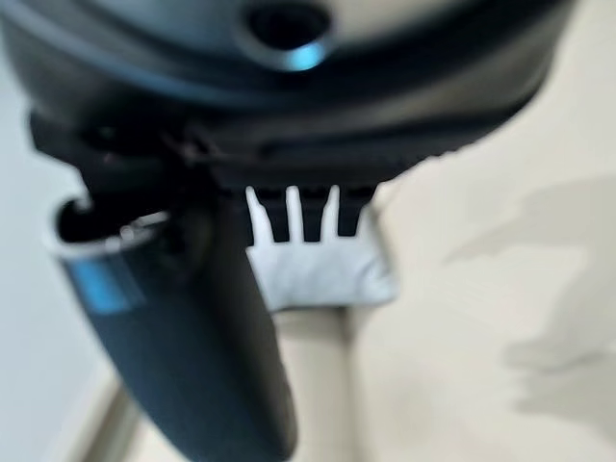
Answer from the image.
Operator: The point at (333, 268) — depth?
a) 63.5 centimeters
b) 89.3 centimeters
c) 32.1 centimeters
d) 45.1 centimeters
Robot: d)
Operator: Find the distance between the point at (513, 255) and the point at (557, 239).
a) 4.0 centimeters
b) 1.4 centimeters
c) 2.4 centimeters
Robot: a)
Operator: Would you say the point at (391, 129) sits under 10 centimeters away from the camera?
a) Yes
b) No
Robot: a)
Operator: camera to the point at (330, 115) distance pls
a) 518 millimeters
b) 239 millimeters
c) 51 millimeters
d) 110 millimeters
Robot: c)
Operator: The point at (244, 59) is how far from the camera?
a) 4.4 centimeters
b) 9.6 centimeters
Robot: a)
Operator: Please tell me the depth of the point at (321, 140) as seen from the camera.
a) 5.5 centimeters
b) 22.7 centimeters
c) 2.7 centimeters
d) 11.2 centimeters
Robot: a)
